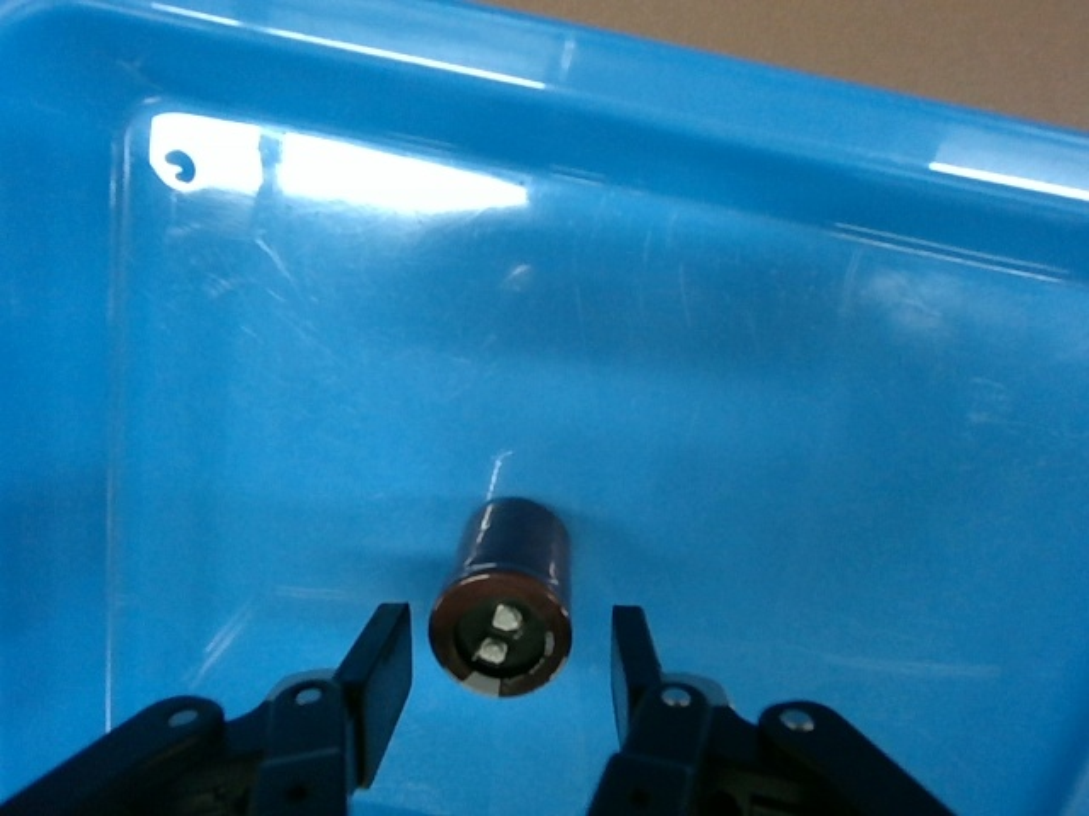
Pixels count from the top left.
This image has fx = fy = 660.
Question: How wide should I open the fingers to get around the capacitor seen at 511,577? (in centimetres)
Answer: 2.9

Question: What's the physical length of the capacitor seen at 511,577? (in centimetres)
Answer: 4.8

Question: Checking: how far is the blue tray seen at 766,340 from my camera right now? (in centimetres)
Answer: 16.2

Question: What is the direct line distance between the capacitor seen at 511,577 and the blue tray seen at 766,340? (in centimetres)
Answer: 8.4

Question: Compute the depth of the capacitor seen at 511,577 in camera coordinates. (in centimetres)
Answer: 13.7

